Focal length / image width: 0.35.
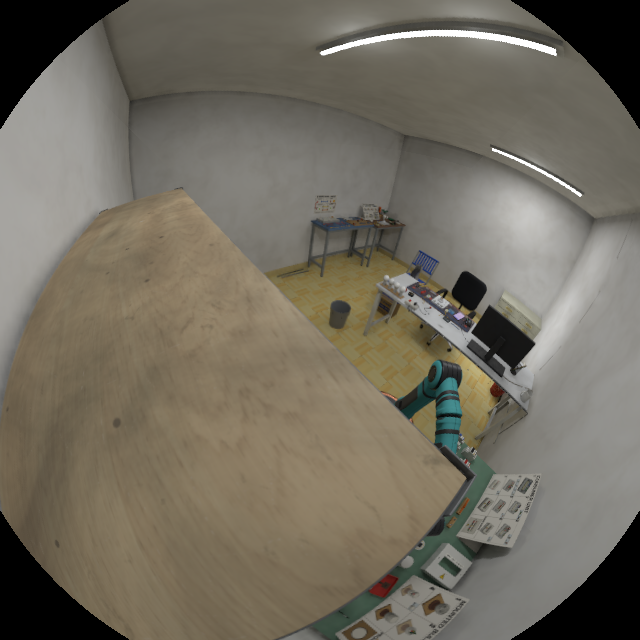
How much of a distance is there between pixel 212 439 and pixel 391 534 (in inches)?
4.84

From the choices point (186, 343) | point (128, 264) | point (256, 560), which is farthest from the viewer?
point (128, 264)

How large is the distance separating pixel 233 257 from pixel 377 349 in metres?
2.394

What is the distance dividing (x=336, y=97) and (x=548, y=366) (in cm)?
351.9

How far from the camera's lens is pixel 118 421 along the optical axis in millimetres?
103

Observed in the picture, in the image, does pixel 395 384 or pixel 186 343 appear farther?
pixel 395 384

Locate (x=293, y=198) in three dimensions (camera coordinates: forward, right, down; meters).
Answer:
(2.751, -0.363, -1.664)

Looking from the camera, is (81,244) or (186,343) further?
(81,244)

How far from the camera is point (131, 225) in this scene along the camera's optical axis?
1.253 feet

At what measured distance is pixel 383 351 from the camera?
8.181 ft

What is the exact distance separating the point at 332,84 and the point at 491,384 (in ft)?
12.420

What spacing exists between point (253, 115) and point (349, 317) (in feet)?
9.072

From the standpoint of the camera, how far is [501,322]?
1366 millimetres

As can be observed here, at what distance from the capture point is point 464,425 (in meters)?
1.822

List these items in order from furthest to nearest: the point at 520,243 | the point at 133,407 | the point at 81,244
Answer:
1. the point at 520,243
2. the point at 81,244
3. the point at 133,407

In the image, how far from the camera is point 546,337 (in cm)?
173.2

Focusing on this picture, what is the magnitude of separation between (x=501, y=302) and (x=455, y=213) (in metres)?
1.652

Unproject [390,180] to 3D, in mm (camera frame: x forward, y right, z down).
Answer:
(3580, 1351, -2674)

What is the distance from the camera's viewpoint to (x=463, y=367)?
7.965 ft

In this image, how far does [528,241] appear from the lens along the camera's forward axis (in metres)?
2.161

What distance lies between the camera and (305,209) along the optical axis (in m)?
2.987

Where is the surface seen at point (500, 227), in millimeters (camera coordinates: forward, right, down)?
(2466, 2789, -1429)
